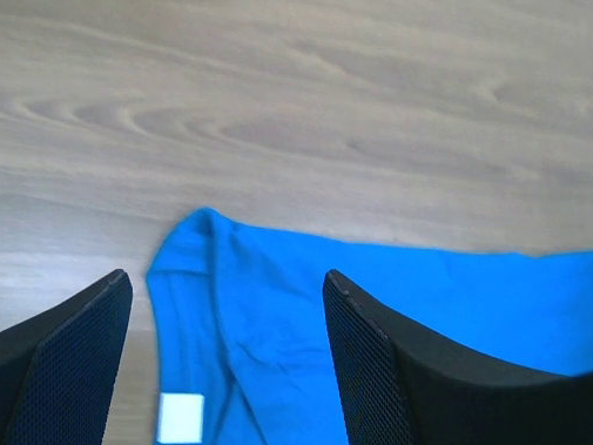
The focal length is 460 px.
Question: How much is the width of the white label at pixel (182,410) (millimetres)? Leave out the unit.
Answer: 24

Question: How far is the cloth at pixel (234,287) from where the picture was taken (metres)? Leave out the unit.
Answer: 0.281

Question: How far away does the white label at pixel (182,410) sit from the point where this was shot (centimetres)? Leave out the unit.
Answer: 25.8

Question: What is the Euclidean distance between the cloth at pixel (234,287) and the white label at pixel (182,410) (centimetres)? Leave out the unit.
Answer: 7.6

